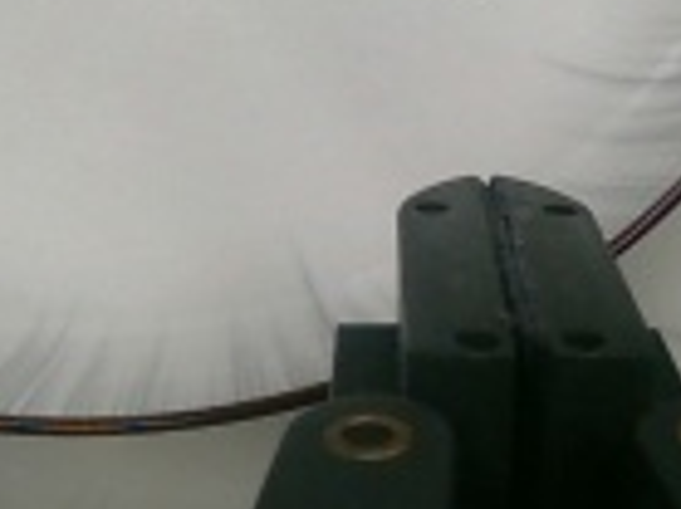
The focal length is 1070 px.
<question>which is nearer, pixel (345, 442) or pixel (311, 261)</question>
<answer>pixel (345, 442)</answer>
<question>How much distance separates the camera from pixel (120, 105) (mm)?</question>
<answer>164 mm</answer>
<question>the depth at pixel (154, 144) (mm)?</question>
<answer>160 mm</answer>
<question>Find the depth of pixel (472, 472). In mm, please.</question>
<answer>79 mm</answer>
<question>Say the depth of pixel (61, 198). In mm, please.</question>
<answer>155 mm</answer>
<question>How far back from the lens is pixel (41, 95) (mm)?</question>
<answer>165 mm</answer>
<question>how far between pixel (41, 95) and pixel (311, 261)
In mm, please.</question>
<answer>52 mm</answer>
